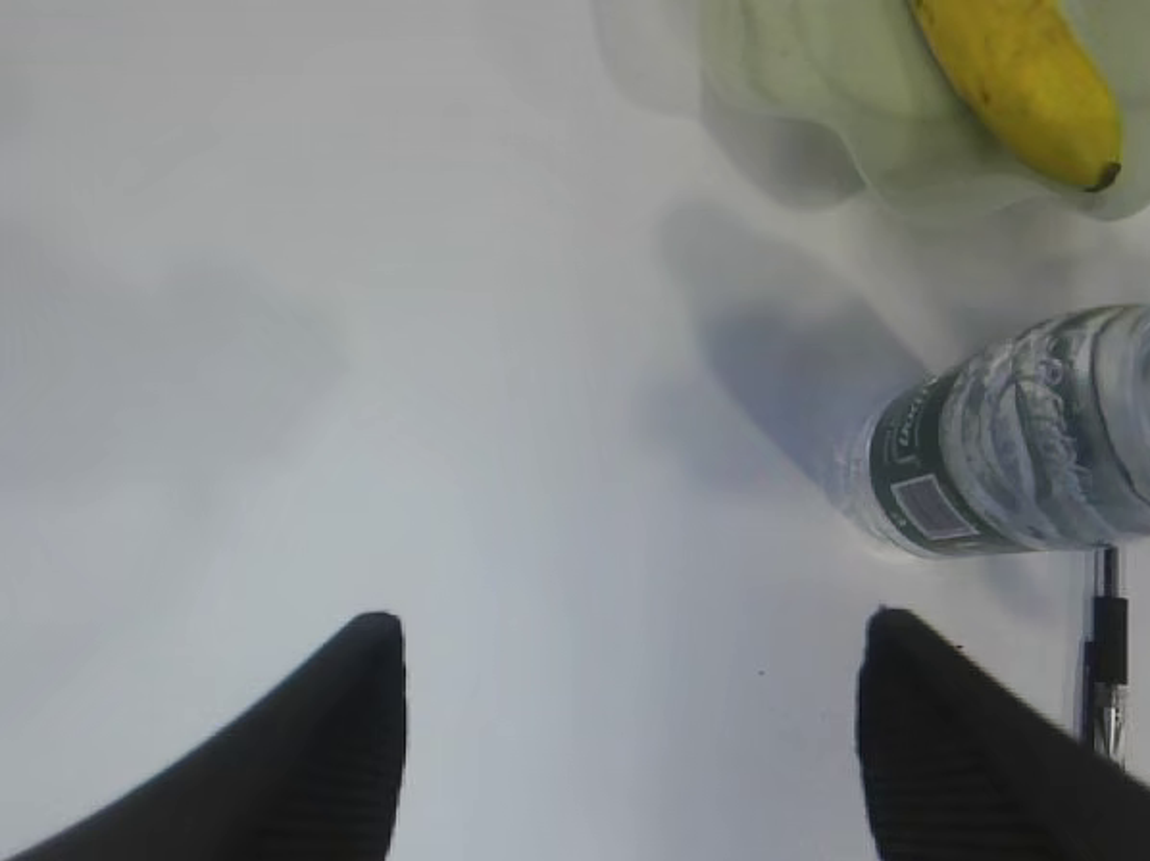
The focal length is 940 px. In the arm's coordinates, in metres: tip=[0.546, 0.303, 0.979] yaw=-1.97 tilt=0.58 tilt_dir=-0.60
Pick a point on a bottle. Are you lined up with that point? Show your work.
Bottle: at (1079, 433)
Spot straight below the gripper: (542, 644)
Offset right in the picture ≈ 0.112 m
Offset up in the picture ≈ 0.051 m
Picture right, in the arm's axes = (cos(yaw), sin(yaw)) = (cos(-1.97), sin(-1.97)) = (-0.389, -0.921)
Picture up, in the arm's axes = (-sin(yaw), cos(yaw)) = (0.921, -0.389)
Move = offset right × picture right + offset up × picture up = 0.112 × (-0.389, -0.921) + 0.051 × (0.921, -0.389) = (0.003, -0.123) m
New position = tip + move = (0.546, 0.303) + (0.003, -0.123) = (0.549, 0.180) m
Distance to move = √(0.003² + (-0.123)²) = 0.123 m
Lined up (within 0.02 m)? 0.123 ≥ 0.02, so no
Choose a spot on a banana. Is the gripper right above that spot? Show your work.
Banana: at (1010, 56)
Spot straight below the gripper: (542, 644)
Offset right in the picture ≈ 0.155 m
Offset up in the picture ≈ 0.202 m
Picture right, in the arm's axes = (cos(yaw), sin(yaw)) = (cos(-1.97), sin(-1.97)) = (-0.389, -0.921)
Picture up, in the arm's axes = (-sin(yaw), cos(yaw)) = (0.921, -0.389)
Move = offset right × picture right + offset up × picture up = 0.155 × (-0.389, -0.921) + 0.202 × (0.921, -0.389) = (0.126, -0.221) m
New position = tip + move = (0.546, 0.303) + (0.126, -0.221) = (0.672, 0.082) m
Distance to move = √(0.126² + (-0.221)²) = 0.254 m
Lined up (within 0.02 m)? 0.254 ≥ 0.02, so no
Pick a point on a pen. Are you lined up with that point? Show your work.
Pen: at (1108, 639)
Spot straight below the gripper: (542, 644)
Offset right in the picture ≈ 0.198 m
Offset up in the picture ≈ 0.004 m
Picture right, in the arm's axes = (cos(yaw), sin(yaw)) = (cos(-1.97), sin(-1.97)) = (-0.389, -0.921)
Picture up, in the arm's axes = (-sin(yaw), cos(yaw)) = (0.921, -0.389)
Move = offset right × picture right + offset up × picture up = 0.198 × (-0.389, -0.921) + 0.004 × (0.921, -0.389) = (-0.073, -0.184) m
New position = tip + move = (0.546, 0.303) + (-0.073, -0.184) = (0.473, 0.119) m
Distance to move = √((-0.073)² + (-0.184)²) = 0.198 m
Lined up (within 0.02 m)? 0.198 ≥ 0.02, so no
